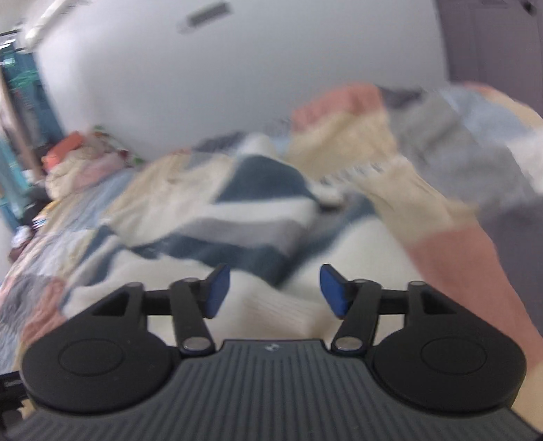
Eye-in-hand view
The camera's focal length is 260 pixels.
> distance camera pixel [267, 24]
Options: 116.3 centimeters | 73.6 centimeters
116.3 centimeters
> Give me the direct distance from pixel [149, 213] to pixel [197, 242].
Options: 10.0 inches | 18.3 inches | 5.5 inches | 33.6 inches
10.0 inches
